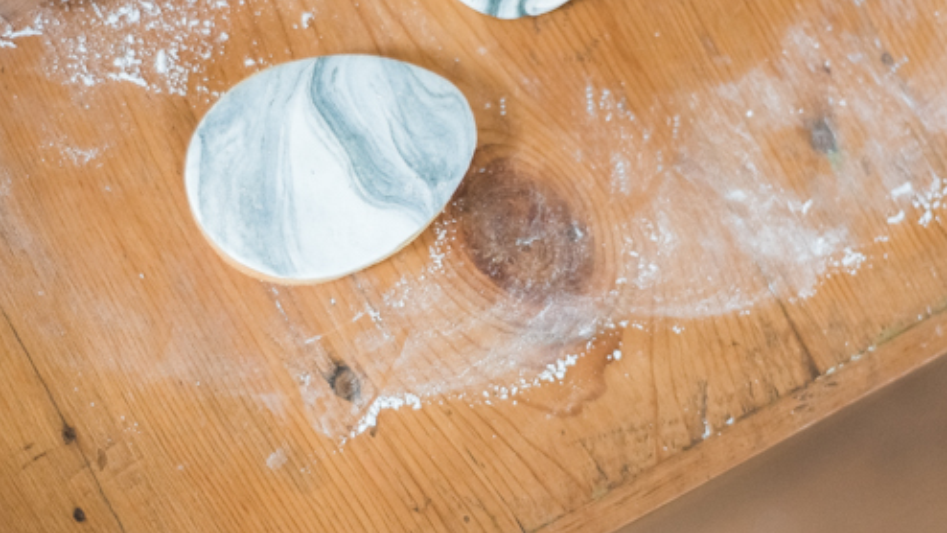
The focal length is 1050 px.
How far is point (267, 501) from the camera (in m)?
0.30
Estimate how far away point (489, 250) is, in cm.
30.7
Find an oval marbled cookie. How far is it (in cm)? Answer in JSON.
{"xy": [328, 165], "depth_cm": 30.0}
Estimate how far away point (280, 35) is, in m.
0.31
